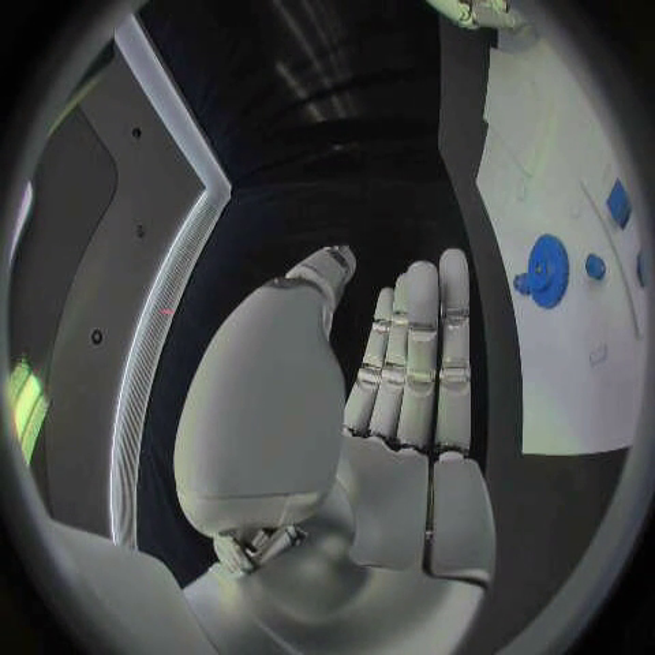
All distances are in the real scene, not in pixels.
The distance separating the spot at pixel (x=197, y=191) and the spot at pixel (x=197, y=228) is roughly 28.6 cm.
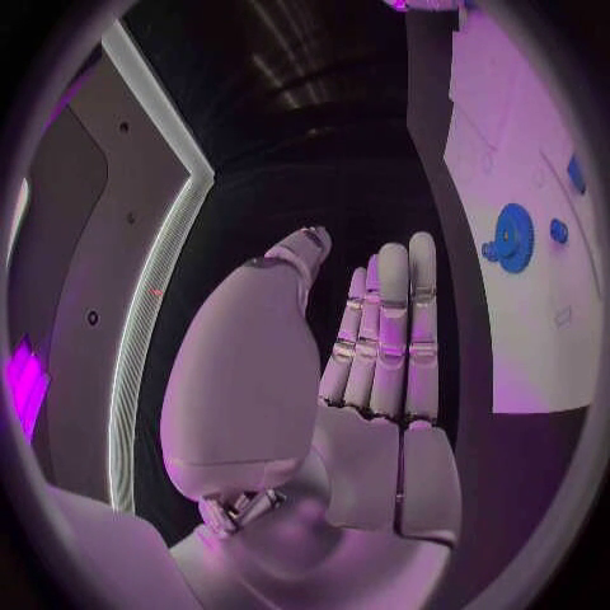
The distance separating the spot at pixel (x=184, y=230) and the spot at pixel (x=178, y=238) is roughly 8.7 cm.
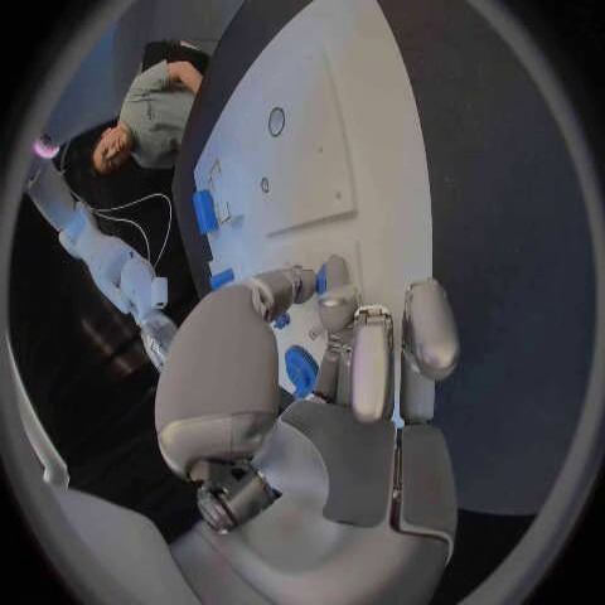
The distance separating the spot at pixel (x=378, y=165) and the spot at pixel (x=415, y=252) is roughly 5.1 cm.
